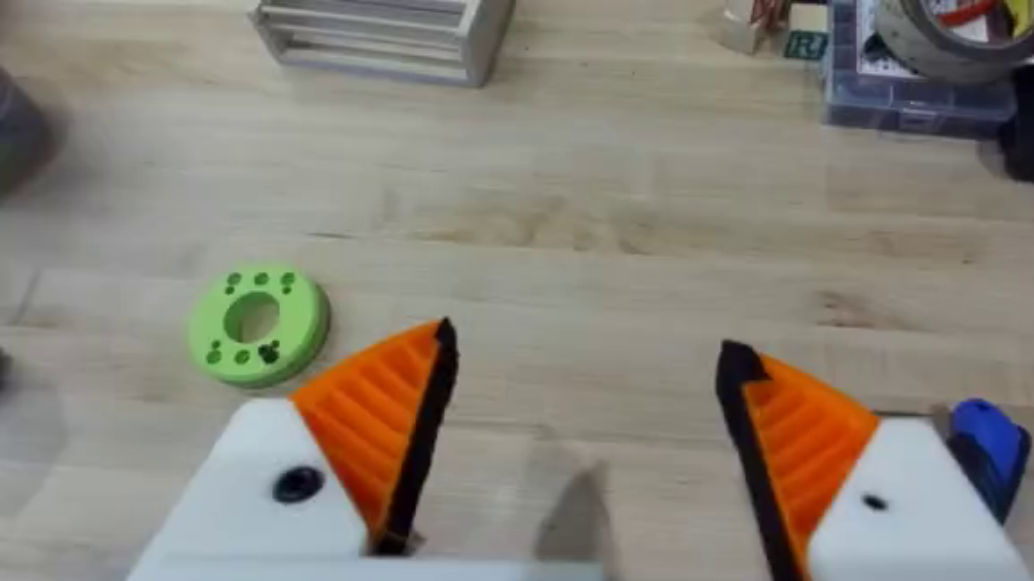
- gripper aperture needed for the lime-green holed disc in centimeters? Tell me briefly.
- The lime-green holed disc is roughly 9.0 cm across.
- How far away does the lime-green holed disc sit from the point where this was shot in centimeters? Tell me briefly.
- The distance from the camera to the lime-green holed disc is 42.7 cm.
